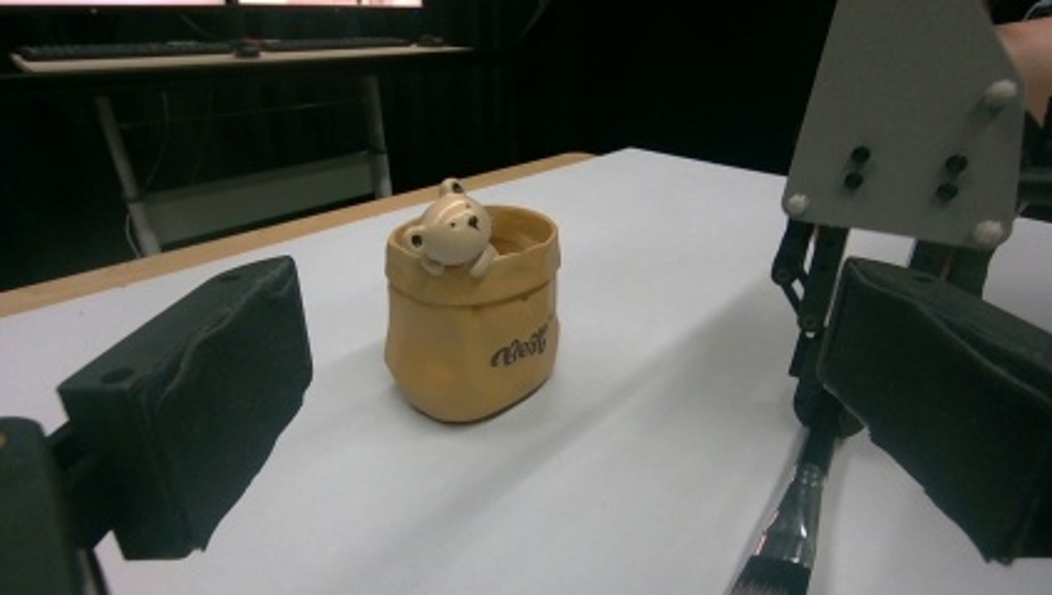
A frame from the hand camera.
<question>depth from camera for the brush bristles at column 775, row 561
(Unit: inches) Round it.</question>
<answer>7</answer>
<question>Confirm or deny: the tan sack-shaped cup at column 475, row 313 is wider than 1.8 in. (yes/no)</question>
<answer>yes</answer>
<question>In three-dimensional space, how far apart are the brush bristles at column 775, row 561 and the tan sack-shaped cup at column 475, row 313 in inches? Round it.</question>
<answer>5</answer>
